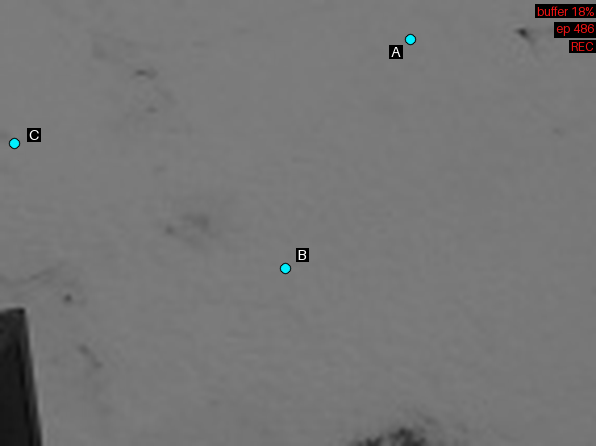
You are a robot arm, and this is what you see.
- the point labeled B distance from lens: 21 cm
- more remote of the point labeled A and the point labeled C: the point labeled A
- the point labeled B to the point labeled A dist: 10 cm
